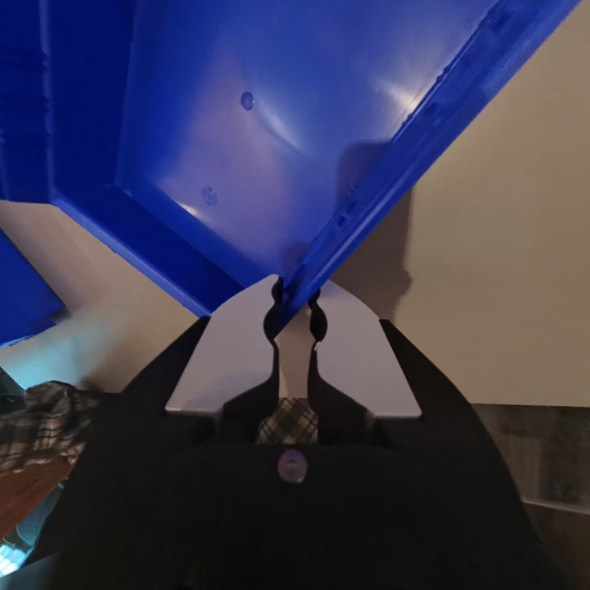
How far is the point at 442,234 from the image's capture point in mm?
166

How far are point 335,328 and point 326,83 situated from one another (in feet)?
0.483

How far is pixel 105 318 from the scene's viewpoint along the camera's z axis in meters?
0.361

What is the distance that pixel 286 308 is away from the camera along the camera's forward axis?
0.126 m

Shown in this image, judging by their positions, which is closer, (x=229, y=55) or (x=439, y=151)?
(x=439, y=151)

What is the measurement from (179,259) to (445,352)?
243mm

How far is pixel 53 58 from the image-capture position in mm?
148

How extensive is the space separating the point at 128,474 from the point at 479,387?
0.832 feet

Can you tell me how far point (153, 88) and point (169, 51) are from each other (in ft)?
0.090

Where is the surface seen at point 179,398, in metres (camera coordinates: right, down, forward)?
(-0.031, 0.027, 0.065)

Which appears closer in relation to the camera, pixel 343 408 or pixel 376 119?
pixel 343 408

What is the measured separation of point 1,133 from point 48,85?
4.1cm

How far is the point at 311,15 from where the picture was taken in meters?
0.133

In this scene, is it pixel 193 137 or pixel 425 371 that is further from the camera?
pixel 193 137

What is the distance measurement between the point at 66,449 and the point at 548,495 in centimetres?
192.6

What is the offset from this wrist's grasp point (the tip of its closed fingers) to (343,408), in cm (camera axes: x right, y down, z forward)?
(1.3, 4.0, -7.7)

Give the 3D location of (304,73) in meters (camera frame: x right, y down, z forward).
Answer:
(0.005, -0.131, 0.146)

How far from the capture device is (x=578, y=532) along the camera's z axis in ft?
4.045

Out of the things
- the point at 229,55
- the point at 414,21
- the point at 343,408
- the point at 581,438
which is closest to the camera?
the point at 343,408

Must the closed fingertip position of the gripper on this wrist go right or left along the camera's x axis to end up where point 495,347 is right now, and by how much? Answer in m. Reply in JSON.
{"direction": "right", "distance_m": 0.154}

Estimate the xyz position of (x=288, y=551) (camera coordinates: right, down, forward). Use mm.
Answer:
(-1, 41, 39)

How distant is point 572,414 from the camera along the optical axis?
3.183 ft

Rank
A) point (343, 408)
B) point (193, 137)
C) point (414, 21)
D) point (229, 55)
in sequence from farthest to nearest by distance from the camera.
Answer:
point (193, 137) > point (229, 55) > point (414, 21) > point (343, 408)

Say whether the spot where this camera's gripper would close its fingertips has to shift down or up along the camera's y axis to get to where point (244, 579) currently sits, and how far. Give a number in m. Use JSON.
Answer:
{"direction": "down", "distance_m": 0.051}

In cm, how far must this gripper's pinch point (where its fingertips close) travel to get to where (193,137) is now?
14.3

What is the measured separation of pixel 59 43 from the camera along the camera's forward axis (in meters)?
0.146

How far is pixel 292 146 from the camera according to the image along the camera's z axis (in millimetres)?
168
